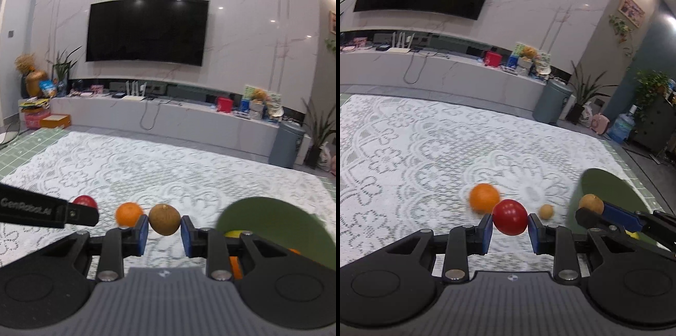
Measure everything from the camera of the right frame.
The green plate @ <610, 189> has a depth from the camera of 37 centimetres.
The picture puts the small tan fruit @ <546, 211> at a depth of 30 centimetres.
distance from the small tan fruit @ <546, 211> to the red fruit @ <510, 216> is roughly 17 centimetres
